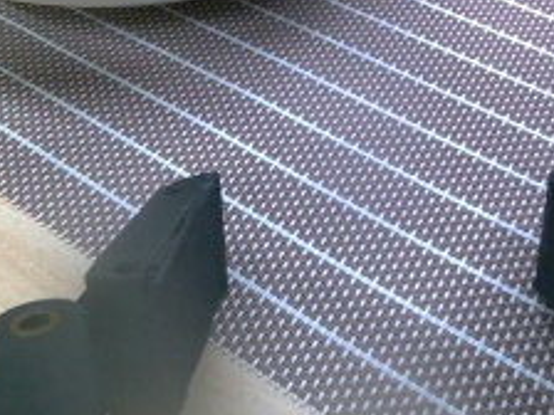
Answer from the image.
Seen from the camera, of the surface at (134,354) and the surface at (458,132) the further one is the surface at (458,132).
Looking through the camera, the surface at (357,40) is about 14 cm away.
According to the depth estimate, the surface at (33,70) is 14 cm from the camera.
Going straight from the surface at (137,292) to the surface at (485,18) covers 12 cm.
